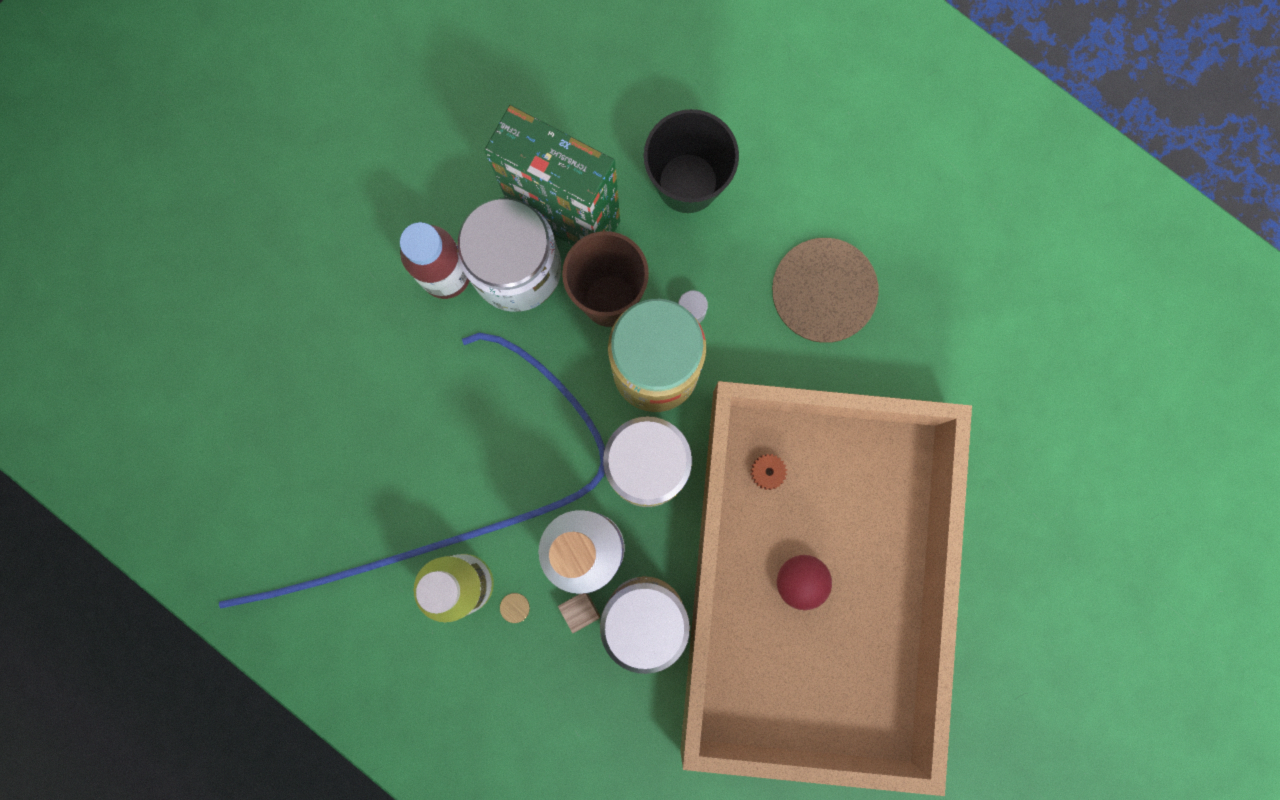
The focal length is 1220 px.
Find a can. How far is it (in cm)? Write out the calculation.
Position in the image: (647, 461)
Endpoints: (616, 430), (678, 491)
Size in pixels = sqrt((678 - 616)^2 + (491 - 430)^2) = 87 px
Physical size: about 6.5 cm
Distance from the camera = focal length * physical size / size in pixels = 1220 * 6.5 / 87 = 91.1 cm
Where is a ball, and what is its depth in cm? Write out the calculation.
Position in the image: (804, 582)
Endpoints: (777, 582), (831, 582)
Size in pixels = 831 - 777 = 54 px
Physical size: about 4.3 cm
Distance from the camera = focal length * physical size / size in pixels = 1220 * 4.3 / 54 = 97.1 cm
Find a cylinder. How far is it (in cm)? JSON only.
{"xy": [694, 304], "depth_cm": 101.3}
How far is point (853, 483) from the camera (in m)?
1.02
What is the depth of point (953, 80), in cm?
106.3
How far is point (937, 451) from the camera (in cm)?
101.2
